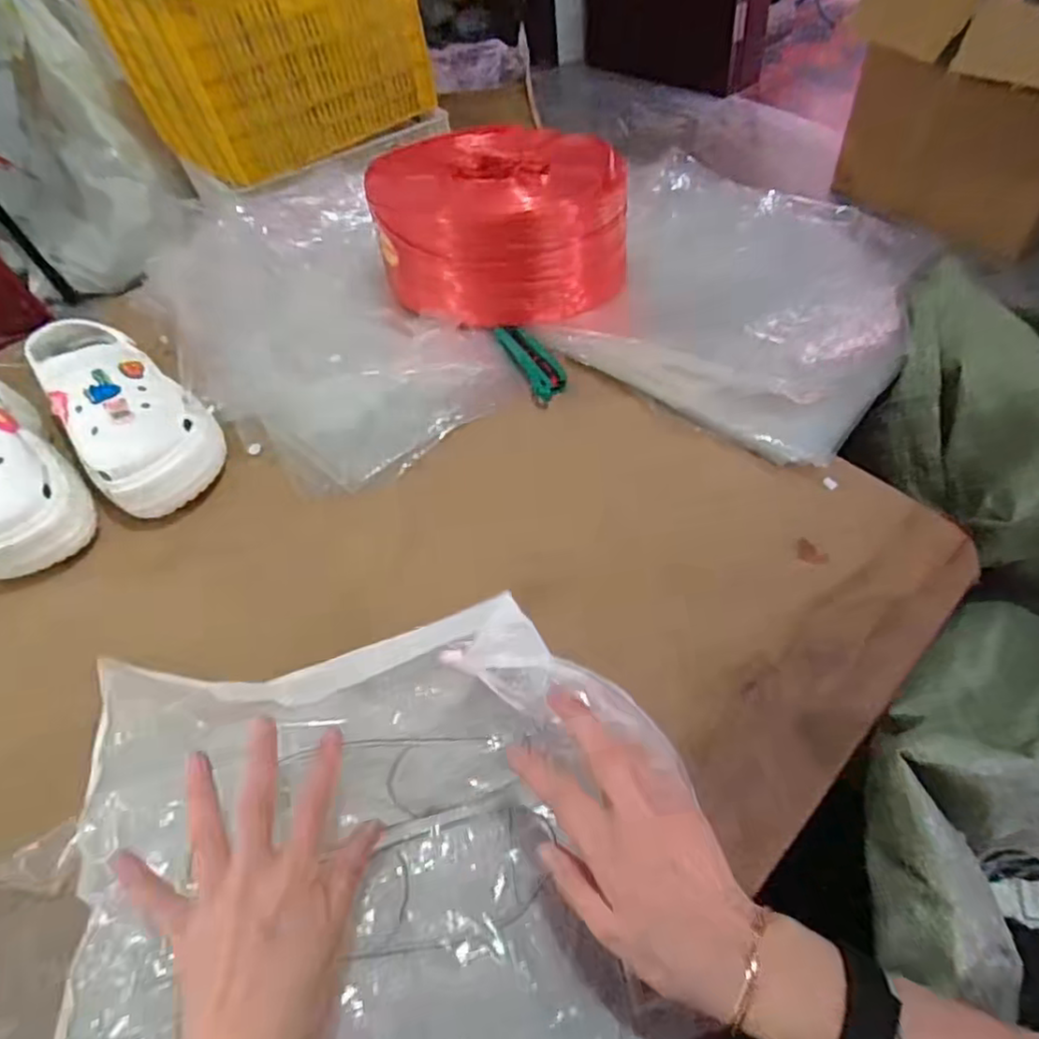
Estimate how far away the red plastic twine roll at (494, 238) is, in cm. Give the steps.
Opposite edges: (365, 200), (626, 200)
Real span ≈ 30.0 cm
Apparent span = 626 - 365 = 261 px
Focal length ≈ 640 px
Distance = focal length × real span / apparent span = 640 × 30.0 / 261 = 73.6 cm
